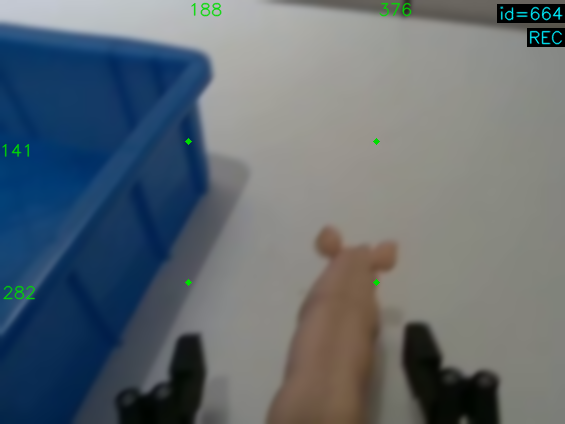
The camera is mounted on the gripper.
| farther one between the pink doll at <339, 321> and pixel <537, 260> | pixel <537, 260> |
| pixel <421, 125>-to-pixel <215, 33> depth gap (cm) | 8.9 |
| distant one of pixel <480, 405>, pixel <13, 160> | pixel <13, 160> |
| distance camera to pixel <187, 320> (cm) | 20.9 |
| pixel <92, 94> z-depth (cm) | 25.3 |
